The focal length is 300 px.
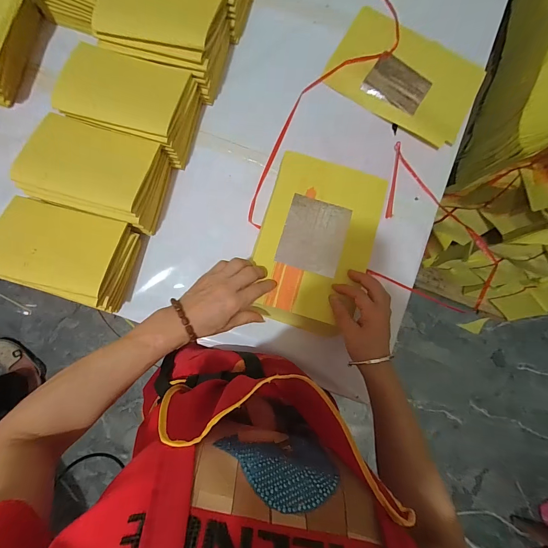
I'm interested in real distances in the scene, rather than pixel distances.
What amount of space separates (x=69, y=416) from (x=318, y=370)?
34.0cm

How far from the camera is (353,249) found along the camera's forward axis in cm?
45.0

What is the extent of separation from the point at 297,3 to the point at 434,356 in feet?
4.656

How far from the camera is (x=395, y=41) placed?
568mm

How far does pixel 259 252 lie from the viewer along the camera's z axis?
1.430ft

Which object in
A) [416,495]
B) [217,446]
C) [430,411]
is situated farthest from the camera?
[430,411]

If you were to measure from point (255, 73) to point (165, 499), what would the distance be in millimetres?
652

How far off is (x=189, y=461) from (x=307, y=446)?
10.2 centimetres

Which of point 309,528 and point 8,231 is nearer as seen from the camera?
point 309,528

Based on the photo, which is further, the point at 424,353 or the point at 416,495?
the point at 424,353

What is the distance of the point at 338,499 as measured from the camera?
0.646ft

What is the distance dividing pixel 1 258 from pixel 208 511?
395 millimetres

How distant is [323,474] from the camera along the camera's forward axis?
21.3 cm

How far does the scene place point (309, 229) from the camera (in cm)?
44.7

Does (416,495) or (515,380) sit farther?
(515,380)

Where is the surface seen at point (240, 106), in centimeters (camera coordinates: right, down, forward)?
(-6.7, -31.3, 60.1)

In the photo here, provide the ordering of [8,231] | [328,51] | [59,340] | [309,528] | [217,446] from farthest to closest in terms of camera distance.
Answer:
[59,340] > [328,51] > [8,231] > [217,446] > [309,528]

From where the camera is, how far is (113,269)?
393 mm

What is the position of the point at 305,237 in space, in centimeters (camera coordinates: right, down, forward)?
(4.3, -4.8, 44.5)

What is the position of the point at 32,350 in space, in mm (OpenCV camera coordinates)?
(-1090, 351, 1253)

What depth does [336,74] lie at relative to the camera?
546 mm

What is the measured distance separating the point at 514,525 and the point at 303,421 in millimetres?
1855

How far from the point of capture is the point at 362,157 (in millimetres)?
539
